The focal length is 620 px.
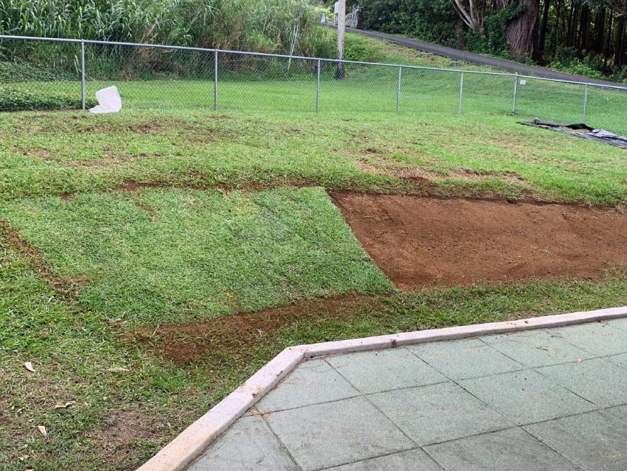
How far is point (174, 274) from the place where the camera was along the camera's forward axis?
18.8 feet

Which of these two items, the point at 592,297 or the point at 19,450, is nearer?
the point at 19,450

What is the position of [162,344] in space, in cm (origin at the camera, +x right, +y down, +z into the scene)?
(-119, 86, 488)

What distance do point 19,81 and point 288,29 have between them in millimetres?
14396

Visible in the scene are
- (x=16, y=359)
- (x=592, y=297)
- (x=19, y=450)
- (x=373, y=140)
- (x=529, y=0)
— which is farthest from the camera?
(x=529, y=0)

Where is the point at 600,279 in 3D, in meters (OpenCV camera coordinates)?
(3.37, 0.52, 7.31)

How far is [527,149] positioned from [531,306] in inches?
260

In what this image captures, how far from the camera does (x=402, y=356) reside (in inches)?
196

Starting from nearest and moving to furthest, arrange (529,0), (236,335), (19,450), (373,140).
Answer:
1. (19,450)
2. (236,335)
3. (373,140)
4. (529,0)

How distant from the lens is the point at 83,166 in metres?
7.50

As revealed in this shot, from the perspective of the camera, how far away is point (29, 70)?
13.0 m

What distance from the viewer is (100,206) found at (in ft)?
21.4

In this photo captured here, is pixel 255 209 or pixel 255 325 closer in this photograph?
pixel 255 325

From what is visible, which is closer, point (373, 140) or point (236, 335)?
point (236, 335)

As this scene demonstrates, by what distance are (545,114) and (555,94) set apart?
11.4 feet

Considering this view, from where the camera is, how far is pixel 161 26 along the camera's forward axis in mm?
18769

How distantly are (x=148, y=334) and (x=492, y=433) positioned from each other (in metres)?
2.69

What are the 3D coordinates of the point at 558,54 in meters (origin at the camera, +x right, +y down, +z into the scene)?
(15.79, -11.65, 40.09)

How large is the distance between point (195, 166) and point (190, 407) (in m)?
4.31

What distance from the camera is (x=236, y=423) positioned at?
387 centimetres

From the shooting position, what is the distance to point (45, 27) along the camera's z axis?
53.1 ft

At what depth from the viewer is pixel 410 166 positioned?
9321 millimetres

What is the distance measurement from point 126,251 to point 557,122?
14061 millimetres
